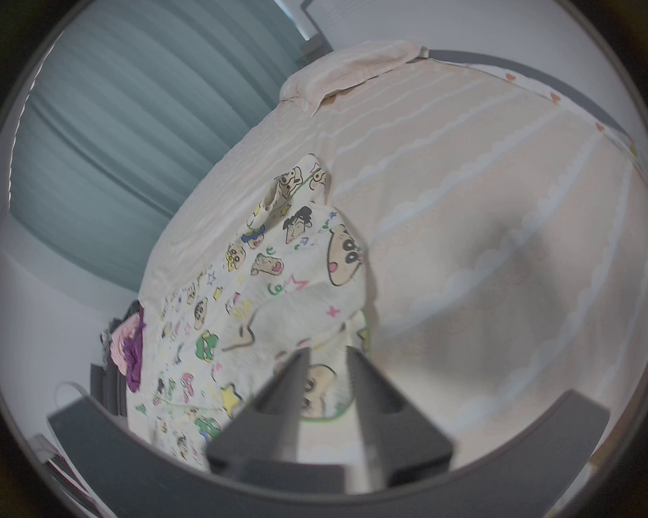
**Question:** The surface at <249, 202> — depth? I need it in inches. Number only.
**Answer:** 12.6

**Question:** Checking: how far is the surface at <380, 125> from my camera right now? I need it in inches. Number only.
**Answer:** 8.9

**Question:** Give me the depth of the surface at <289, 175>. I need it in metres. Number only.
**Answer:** 0.253

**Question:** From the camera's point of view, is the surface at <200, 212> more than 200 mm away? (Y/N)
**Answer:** Y.

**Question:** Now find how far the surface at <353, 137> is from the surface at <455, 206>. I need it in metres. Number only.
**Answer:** 0.198

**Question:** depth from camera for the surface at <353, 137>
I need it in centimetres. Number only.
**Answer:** 24.0

